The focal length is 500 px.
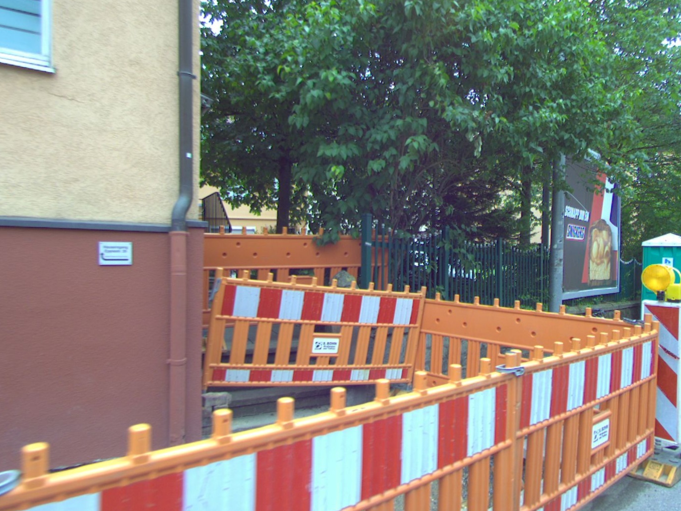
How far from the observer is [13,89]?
10.8 ft

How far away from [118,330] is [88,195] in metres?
0.92

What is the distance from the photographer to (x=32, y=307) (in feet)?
10.6

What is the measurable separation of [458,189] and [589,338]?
392cm

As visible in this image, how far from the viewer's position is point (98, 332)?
11.3 feet

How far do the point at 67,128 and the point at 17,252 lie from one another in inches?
34.2

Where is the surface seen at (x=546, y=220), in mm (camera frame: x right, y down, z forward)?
(4024, -647, 9613)

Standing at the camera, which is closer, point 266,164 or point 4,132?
point 4,132

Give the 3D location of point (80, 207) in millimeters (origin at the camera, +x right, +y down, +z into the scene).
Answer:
(-1781, -314, 3466)

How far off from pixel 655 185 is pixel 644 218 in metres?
1.30

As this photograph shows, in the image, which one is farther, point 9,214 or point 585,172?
point 585,172

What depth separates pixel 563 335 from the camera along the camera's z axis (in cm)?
890

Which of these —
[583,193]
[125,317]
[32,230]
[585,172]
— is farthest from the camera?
[583,193]

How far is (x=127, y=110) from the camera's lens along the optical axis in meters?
3.62

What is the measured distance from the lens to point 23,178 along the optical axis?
10.9 feet

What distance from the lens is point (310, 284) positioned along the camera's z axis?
5.17 metres

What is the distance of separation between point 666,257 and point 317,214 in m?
10.3

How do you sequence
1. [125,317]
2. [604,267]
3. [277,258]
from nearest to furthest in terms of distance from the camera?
[125,317] → [277,258] → [604,267]

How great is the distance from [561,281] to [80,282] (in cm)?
711

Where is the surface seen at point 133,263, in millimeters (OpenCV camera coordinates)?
(-1454, 55, 3540)

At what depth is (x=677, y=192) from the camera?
12.8 m

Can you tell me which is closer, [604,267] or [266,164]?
[266,164]

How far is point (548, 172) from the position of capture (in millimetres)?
8372
